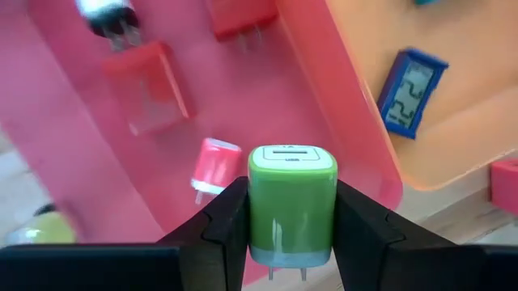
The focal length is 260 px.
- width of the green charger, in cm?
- Just about 2.6cm.
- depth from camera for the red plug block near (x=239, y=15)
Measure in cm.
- 17.2cm, roughly.
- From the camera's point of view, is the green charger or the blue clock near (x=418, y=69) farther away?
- The blue clock is the farther one.
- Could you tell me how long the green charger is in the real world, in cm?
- Probably 4.2cm.
